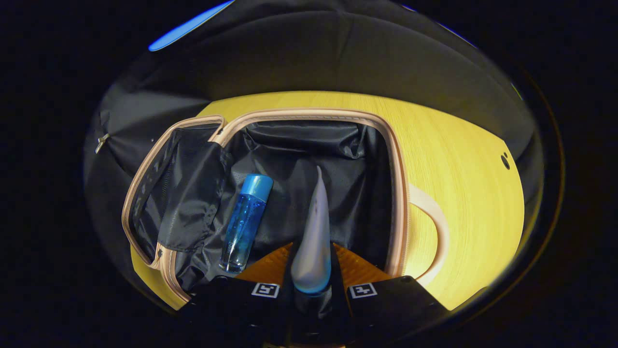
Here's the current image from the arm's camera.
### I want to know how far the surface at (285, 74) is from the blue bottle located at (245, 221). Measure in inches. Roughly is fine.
13 inches

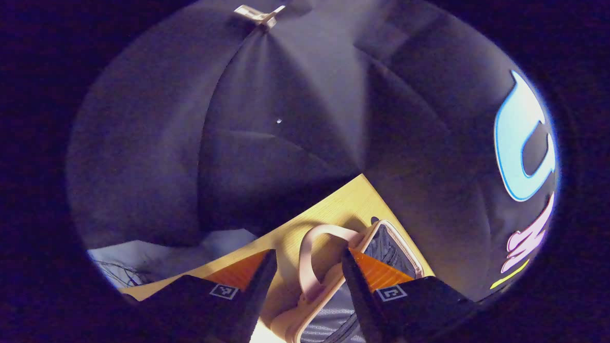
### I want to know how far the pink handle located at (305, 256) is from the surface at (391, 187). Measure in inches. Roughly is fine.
14 inches

